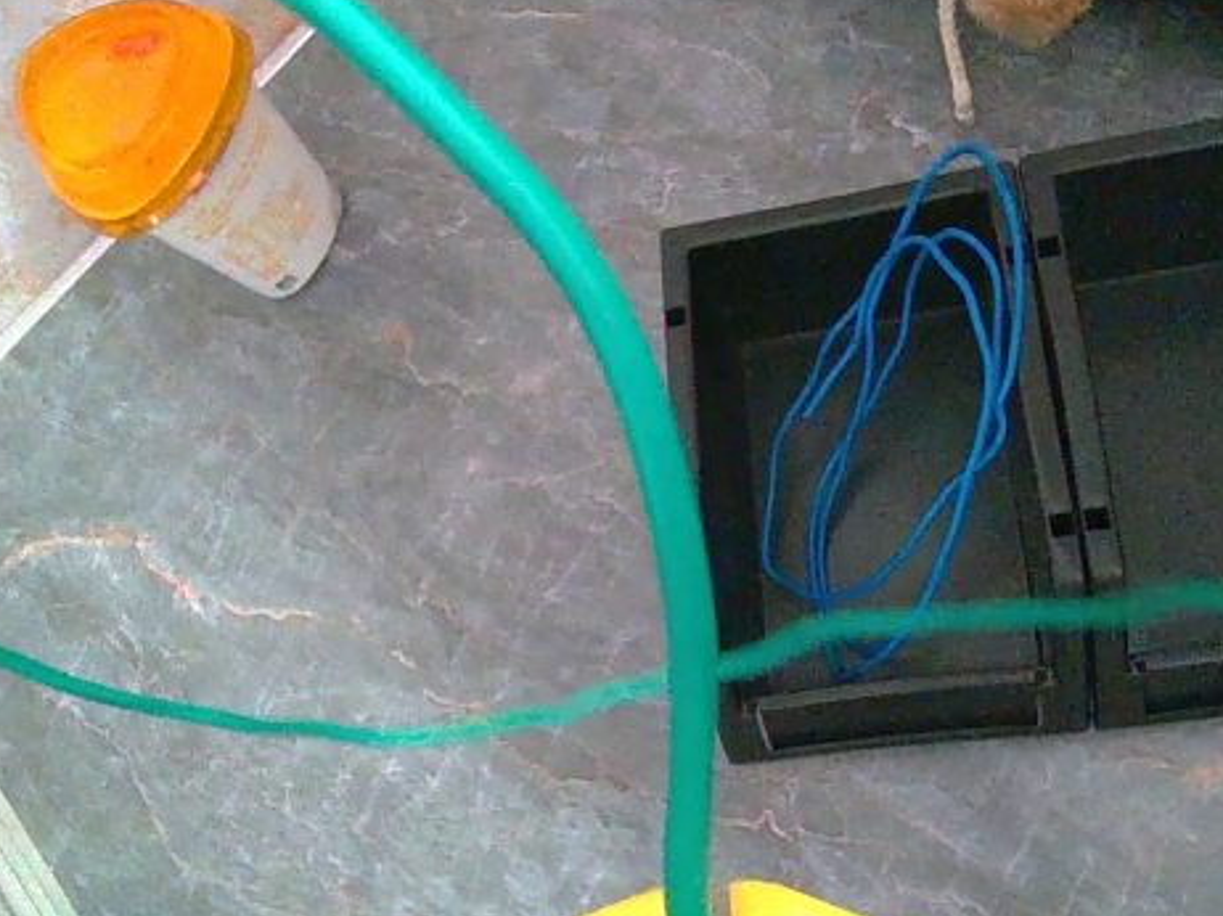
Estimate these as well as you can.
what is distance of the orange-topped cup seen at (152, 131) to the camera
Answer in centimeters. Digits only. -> 38.9
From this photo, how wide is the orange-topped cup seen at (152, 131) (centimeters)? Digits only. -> 8.8
